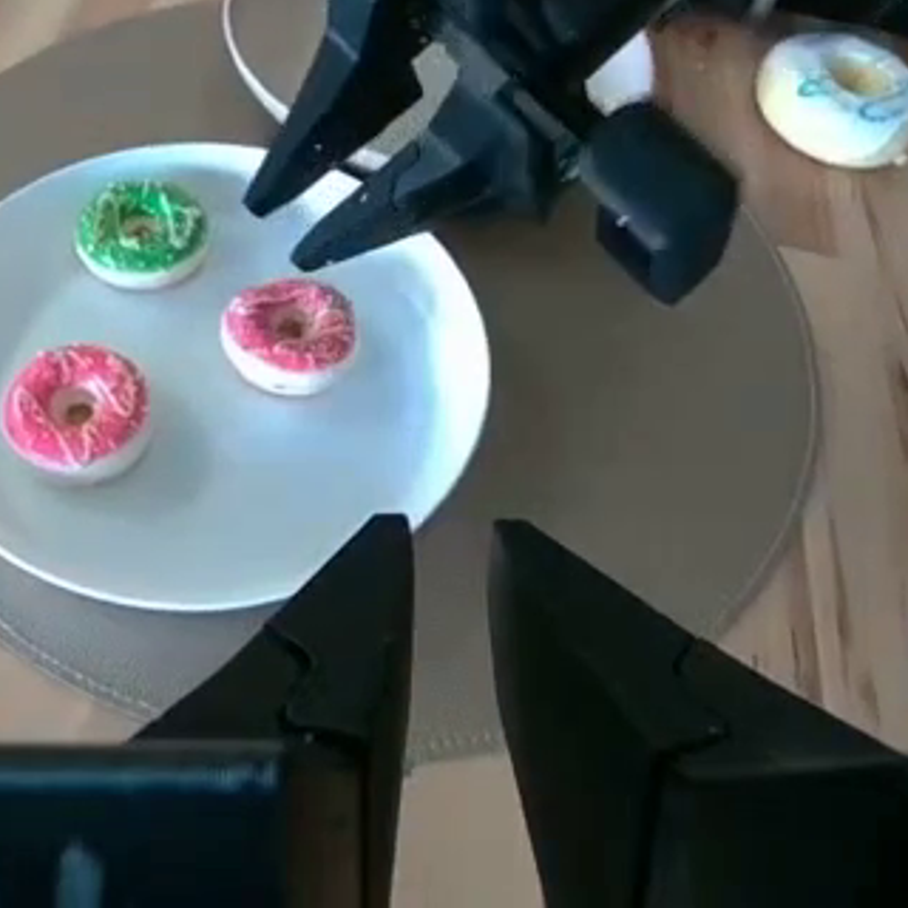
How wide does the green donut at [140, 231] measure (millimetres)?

48 millimetres

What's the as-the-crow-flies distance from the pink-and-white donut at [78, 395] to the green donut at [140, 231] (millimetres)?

77 millimetres

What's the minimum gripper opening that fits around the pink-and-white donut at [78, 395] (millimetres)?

47 millimetres

